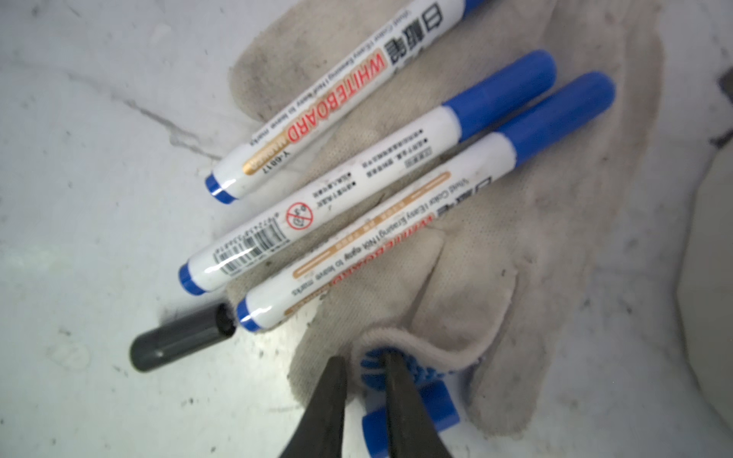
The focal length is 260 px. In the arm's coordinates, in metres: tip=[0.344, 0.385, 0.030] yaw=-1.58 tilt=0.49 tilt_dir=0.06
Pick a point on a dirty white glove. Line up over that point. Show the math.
Dirty white glove: at (515, 258)
Where the gripper would land: (359, 368)
Offset right in the picture ≈ 0.057 m
Offset up in the picture ≈ 0.039 m
Picture right, in the arm's axes = (cos(yaw), sin(yaw)) = (cos(-1.58), sin(-1.58)) = (-0.009, -1.000)
Picture up, in the arm's axes = (-sin(yaw), cos(yaw)) = (1.000, -0.009)
Move = offset right × picture right + offset up × picture up = 0.057 × (-0.009, -1.000) + 0.039 × (1.000, -0.009) = (0.038, -0.057) m
Target = tip + move = (0.344, 0.385) + (0.038, -0.057) = (0.382, 0.328) m
Length of the move = √(0.038² + (-0.057)²) = 0.069 m
Lined up to begin with (within 0.02 m)? 0.069 ≥ 0.02, so no
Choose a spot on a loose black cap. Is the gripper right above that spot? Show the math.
Loose black cap: at (182, 339)
Where the gripper would land: (359, 368)
Offset right in the picture ≈ -0.065 m
Offset up in the picture ≈ 0.010 m
Picture right, in the arm's axes = (cos(yaw), sin(yaw)) = (cos(-1.58), sin(-1.58)) = (-0.009, -1.000)
Picture up, in the arm's axes = (-sin(yaw), cos(yaw)) = (1.000, -0.009)
Move = offset right × picture right + offset up × picture up = -0.065 × (-0.009, -1.000) + 0.010 × (1.000, -0.009) = (0.011, 0.065) m
Target = tip + move = (0.344, 0.385) + (0.011, 0.065) = (0.355, 0.450) m
Length of the move = √(0.011² + 0.065²) = 0.066 m
Lined up (within 0.02 m)? 0.066 ≥ 0.02, so no
